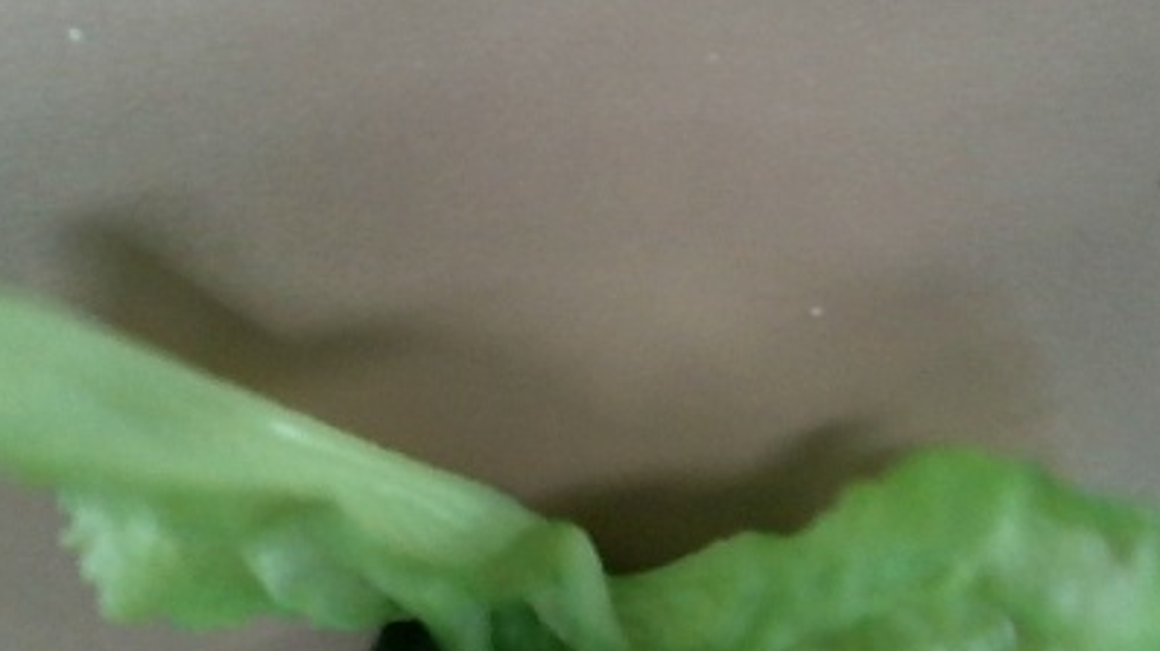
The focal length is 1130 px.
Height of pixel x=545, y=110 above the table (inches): 0.0
